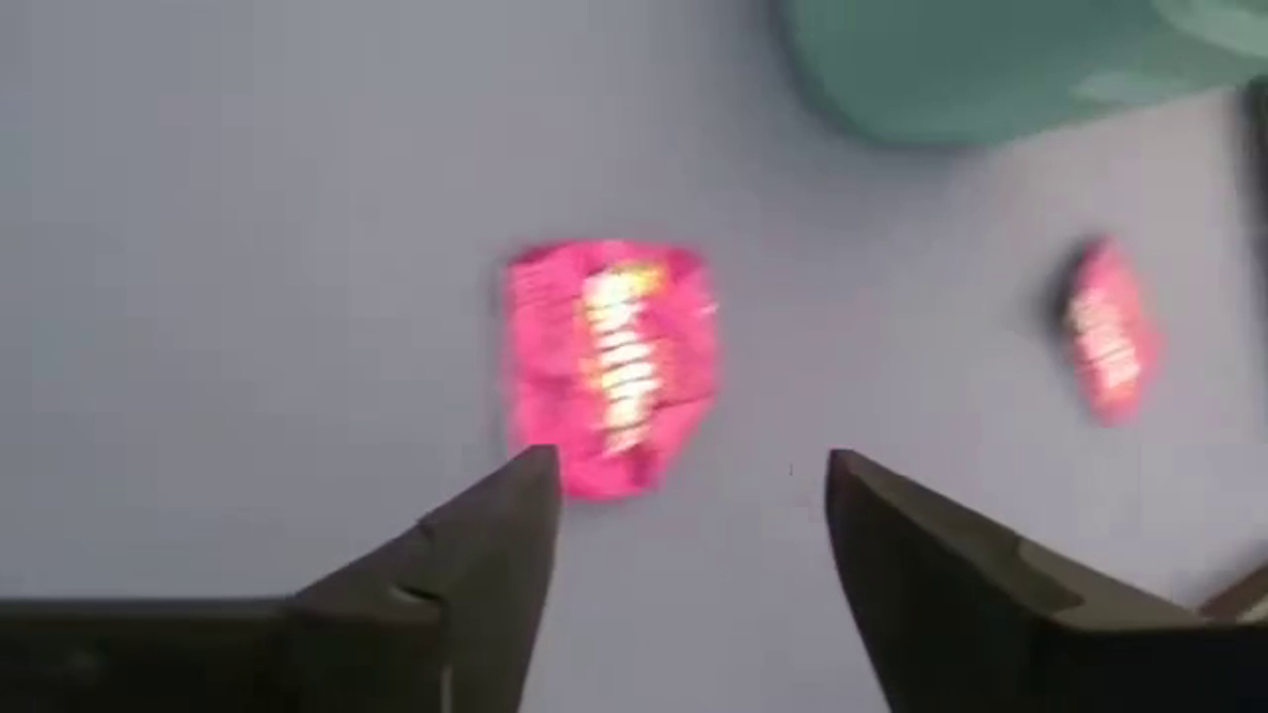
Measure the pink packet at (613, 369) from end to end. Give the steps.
Physical size ~ 8.0 cm
Endpoints: (610, 240), (616, 497)
Size in pixels = sqrt((616 - 610)**2 + (497 - 240)**2) = 257 px
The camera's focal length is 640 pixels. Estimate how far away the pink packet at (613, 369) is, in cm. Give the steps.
Distance = focal length * physical size / size in pixels = 640 * 8.0 / 257 = 19.9 cm
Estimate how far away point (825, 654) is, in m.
0.234
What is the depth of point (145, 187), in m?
0.154
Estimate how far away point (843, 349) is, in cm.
25.0
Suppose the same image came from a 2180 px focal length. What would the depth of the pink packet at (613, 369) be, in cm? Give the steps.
Distance = focal length * physical size / size in pixels = 2180 * 8.0 / 257 = 67.9 cm
